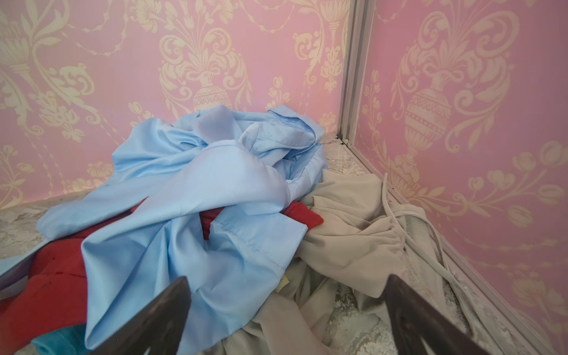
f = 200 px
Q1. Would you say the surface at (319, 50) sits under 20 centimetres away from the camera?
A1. nope

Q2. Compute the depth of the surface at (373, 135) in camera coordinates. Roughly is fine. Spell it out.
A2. forty-seven centimetres

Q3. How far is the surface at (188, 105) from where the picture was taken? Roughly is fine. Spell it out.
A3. forty-two centimetres

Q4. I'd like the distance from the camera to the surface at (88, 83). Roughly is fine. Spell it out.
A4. thirty-six centimetres

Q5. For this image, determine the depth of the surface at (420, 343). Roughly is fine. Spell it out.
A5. seven centimetres

